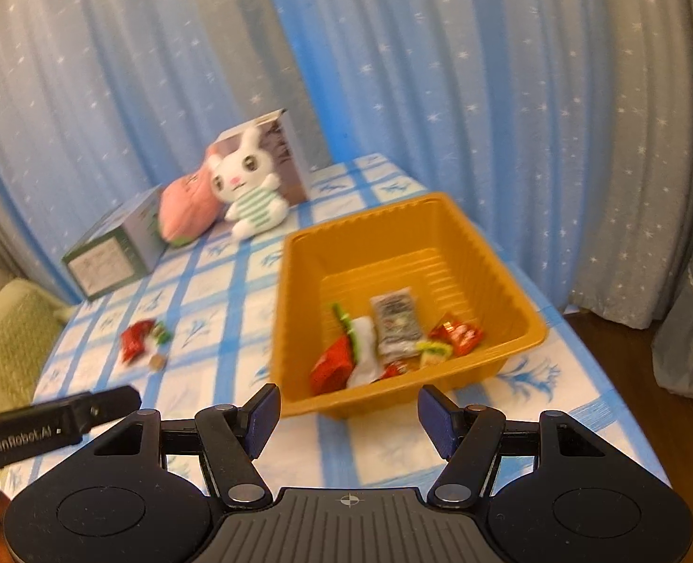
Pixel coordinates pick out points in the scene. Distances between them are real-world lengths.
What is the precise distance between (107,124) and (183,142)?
10.63 inches

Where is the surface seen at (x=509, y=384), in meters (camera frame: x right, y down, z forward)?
(0.141, 0.087, 0.273)

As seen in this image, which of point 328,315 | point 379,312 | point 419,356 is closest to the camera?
point 419,356

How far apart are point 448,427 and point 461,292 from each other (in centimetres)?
30.3

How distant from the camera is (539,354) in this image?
28.6 cm

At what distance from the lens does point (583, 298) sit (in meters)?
1.129

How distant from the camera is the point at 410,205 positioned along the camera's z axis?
1.450ft

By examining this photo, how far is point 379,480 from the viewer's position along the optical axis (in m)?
0.241

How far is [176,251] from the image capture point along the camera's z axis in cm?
72.4

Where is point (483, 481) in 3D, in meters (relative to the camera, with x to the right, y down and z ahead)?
(0.027, 0.039, 0.058)

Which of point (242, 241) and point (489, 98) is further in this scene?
point (489, 98)

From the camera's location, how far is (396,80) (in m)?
0.720

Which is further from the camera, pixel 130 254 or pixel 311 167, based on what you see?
pixel 311 167

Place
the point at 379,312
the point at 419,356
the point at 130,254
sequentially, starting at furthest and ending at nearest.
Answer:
the point at 130,254
the point at 379,312
the point at 419,356

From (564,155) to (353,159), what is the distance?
585mm

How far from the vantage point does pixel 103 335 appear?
53.7 cm

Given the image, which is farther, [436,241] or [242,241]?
[242,241]

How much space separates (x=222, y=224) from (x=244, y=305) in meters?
0.353

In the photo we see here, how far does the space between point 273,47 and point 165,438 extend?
85.3cm

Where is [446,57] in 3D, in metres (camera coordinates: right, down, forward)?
(0.227, -0.522, 0.674)

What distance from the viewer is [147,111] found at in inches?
32.11

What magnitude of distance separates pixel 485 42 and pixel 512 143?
0.279 metres

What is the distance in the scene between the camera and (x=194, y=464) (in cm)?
27.6
